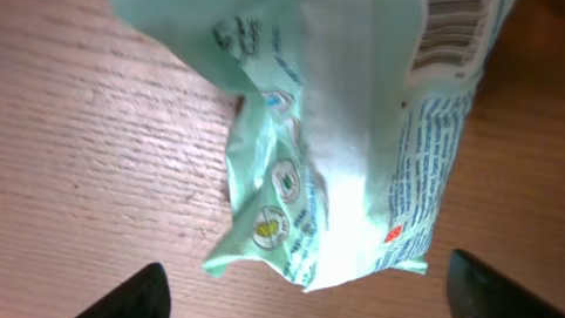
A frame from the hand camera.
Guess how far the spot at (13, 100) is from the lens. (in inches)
4.7
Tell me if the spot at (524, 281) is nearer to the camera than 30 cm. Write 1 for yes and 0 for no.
1
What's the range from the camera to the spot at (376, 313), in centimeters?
17.9
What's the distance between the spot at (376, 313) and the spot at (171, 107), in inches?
5.2
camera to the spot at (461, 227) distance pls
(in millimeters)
147
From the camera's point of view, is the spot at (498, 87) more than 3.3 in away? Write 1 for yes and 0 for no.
1
